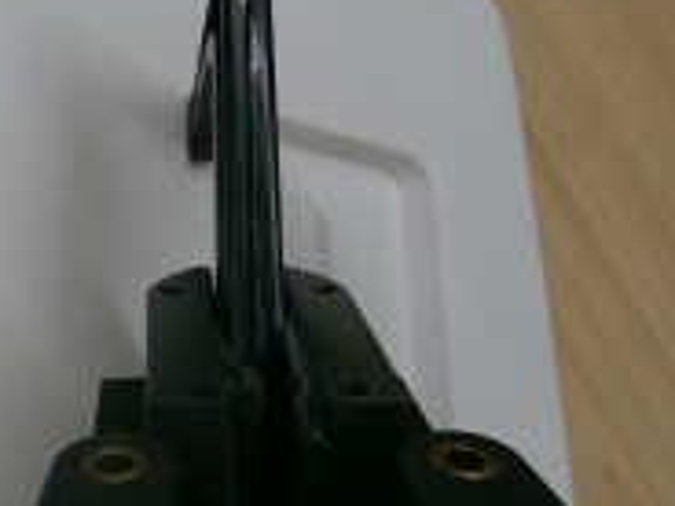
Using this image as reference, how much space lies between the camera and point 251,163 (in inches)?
4.03

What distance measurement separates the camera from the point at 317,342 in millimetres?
88

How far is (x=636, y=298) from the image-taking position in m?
0.300

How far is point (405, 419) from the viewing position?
0.258 feet

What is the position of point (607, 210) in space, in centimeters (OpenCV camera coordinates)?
(9.2, -1.5, 30.5)

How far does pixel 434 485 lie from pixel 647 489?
0.235 m

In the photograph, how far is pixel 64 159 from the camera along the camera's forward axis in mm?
177

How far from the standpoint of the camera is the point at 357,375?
82 millimetres

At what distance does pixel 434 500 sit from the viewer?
0.222ft

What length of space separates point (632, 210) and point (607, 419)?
78 mm

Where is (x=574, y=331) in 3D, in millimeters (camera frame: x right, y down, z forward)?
(76, 26, 283)

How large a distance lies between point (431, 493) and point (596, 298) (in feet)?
0.774

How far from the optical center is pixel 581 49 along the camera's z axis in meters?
0.323

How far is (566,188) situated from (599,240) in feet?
0.069

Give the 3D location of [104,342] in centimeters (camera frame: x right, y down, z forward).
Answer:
(-5.1, 2.0, 16.8)

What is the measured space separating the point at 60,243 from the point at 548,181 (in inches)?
7.24

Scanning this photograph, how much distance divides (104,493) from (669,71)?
0.327 m

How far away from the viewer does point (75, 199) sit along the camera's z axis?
17.5 cm
